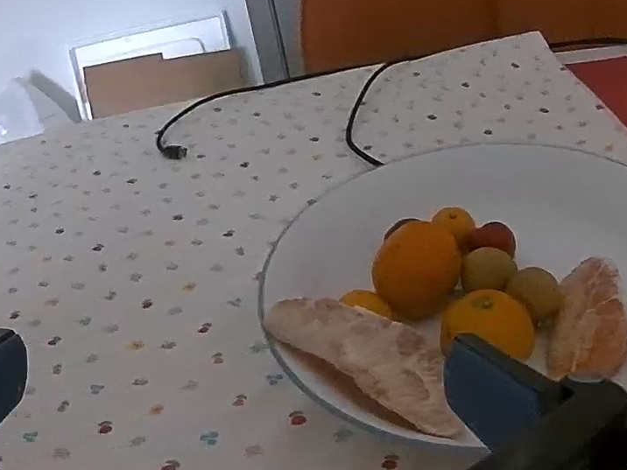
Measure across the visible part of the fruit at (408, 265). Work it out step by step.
Real span ≈ 3.8 cm
Edge pixels: (378, 250), (453, 288)
Span in the image = sqrt((453 - 378)^2 + (288 - 250)^2) = 84 px
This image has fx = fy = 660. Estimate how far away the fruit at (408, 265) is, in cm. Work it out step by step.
Distance from the camera = focal length * real span / span in the image = 660 * 3.8 / 84 = 29.9 cm
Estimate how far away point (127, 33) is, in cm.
180.9
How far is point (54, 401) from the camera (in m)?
0.302
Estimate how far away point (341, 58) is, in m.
0.702
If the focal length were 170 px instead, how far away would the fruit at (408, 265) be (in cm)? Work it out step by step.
Distance from the camera = focal length * real span / span in the image = 170 * 3.8 / 84 = 7.7 cm
